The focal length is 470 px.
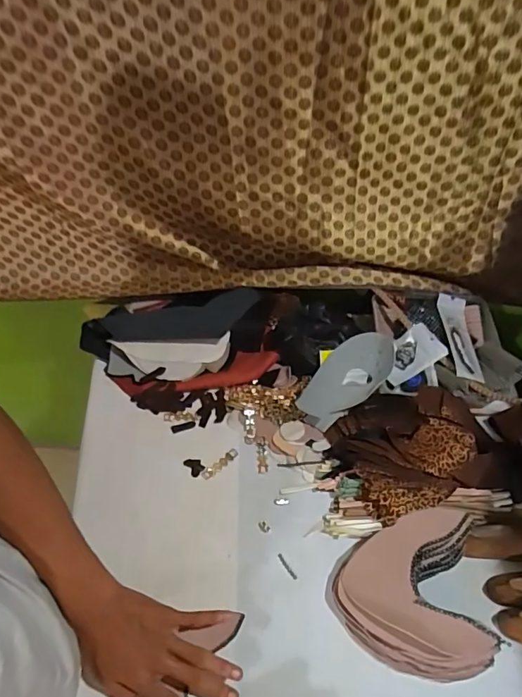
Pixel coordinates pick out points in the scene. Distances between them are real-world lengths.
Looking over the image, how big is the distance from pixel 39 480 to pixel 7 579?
0.09 metres

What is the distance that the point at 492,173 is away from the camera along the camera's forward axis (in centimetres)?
71.0

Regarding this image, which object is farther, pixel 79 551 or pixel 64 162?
pixel 64 162

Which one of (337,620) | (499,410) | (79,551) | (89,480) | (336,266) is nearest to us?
(79,551)

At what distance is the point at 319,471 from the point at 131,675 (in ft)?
1.14

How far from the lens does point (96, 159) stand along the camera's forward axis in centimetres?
71.6

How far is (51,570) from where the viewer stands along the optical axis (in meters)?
0.44

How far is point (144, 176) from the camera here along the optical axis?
73.3 cm

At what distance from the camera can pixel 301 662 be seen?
0.53 metres

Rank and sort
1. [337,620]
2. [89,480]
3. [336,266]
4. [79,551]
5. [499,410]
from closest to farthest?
[79,551], [337,620], [89,480], [499,410], [336,266]

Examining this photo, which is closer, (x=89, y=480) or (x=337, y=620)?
(x=337, y=620)

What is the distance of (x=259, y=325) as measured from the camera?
830 millimetres

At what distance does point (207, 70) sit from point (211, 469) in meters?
0.51

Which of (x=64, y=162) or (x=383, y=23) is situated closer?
(x=383, y=23)

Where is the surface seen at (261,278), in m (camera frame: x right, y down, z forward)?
(0.001, -0.115, 0.833)

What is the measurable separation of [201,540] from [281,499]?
0.411 ft

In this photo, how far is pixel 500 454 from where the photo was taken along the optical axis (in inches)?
25.87

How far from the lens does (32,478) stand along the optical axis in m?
0.43

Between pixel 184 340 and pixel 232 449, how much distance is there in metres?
0.19

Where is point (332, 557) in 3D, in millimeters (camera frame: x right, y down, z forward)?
(96, 281, 605)

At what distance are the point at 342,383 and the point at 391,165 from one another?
0.32 metres

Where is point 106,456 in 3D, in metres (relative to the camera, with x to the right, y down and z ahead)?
(-0.228, 0.162, 0.685)

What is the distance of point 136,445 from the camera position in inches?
27.34
